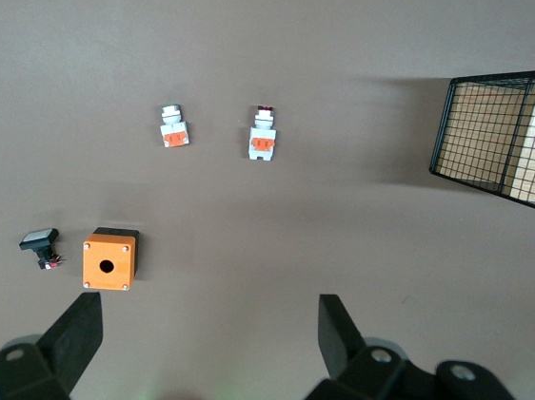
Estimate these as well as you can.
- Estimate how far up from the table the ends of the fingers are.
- roughly 44.4 centimetres
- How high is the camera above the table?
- roughly 59.2 centimetres
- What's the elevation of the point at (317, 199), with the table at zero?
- roughly 0.0 centimetres
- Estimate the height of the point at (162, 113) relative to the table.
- roughly 2.1 centimetres
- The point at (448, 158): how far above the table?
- roughly 3.0 centimetres
